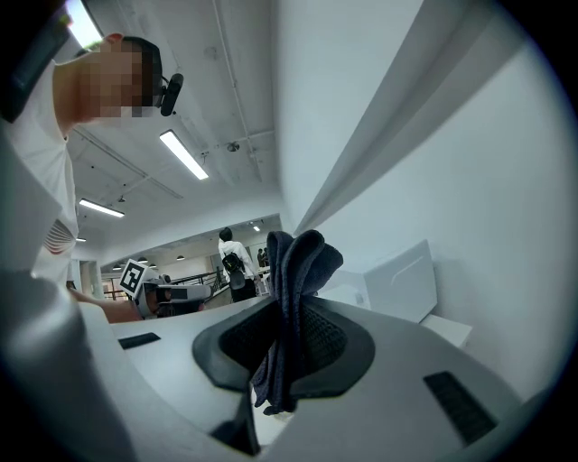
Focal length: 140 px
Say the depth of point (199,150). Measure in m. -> 2.11 metres
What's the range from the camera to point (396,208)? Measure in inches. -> 21 inches
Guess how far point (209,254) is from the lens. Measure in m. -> 5.15 metres
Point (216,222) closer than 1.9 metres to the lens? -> nope
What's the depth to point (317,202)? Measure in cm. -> 130 centimetres
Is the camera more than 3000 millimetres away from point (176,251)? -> yep
